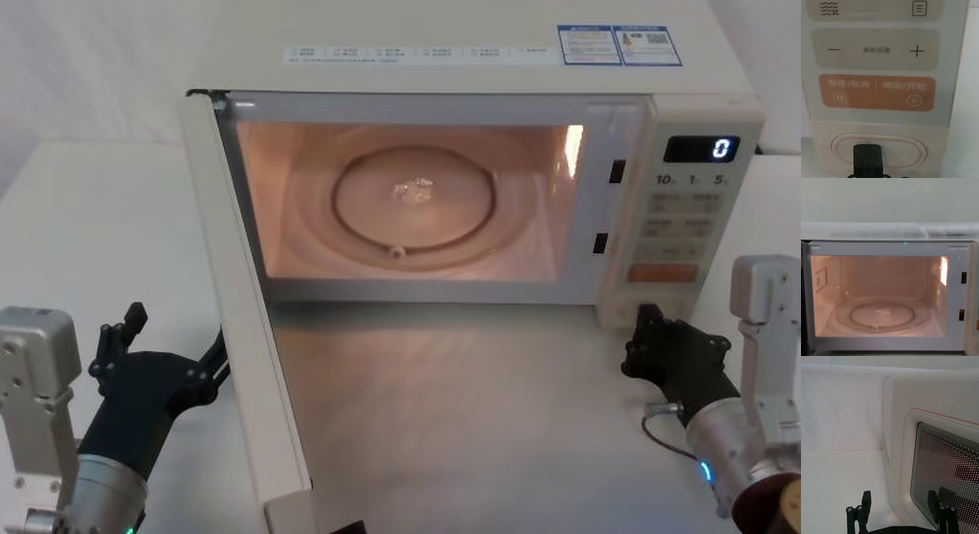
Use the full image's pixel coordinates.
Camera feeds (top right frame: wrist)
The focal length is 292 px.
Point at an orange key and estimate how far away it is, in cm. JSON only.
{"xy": [875, 93], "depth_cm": 15.2}
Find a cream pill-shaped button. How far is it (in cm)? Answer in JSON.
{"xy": [901, 148], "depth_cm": 17.2}
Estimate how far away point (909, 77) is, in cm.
14.3
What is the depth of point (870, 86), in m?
0.150
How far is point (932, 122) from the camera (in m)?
0.158
